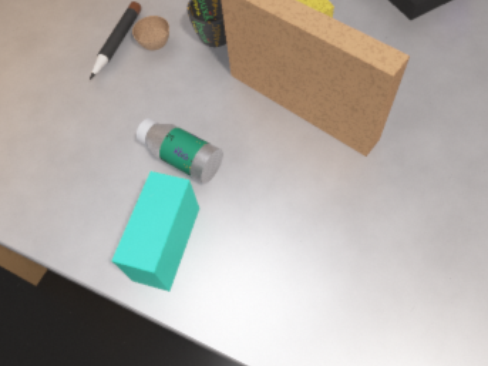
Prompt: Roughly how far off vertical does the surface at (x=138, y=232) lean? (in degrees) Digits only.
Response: 90

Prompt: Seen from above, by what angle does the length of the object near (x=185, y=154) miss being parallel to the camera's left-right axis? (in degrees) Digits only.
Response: 33

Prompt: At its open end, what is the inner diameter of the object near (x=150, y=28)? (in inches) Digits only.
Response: 1.9

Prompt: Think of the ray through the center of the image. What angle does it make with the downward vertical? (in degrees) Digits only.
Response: 27

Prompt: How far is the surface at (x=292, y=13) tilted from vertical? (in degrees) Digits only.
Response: 89

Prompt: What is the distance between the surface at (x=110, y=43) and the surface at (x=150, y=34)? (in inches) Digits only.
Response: 2.2

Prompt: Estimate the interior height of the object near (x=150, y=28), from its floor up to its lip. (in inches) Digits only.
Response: 0.7

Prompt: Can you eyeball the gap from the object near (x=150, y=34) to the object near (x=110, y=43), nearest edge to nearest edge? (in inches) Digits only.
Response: 0.7

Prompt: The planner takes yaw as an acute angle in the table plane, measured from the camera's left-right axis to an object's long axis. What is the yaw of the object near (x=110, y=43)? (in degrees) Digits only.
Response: 71

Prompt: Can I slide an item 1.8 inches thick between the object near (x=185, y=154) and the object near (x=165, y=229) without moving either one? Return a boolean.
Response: False

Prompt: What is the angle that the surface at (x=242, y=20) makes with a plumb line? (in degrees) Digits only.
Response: 0

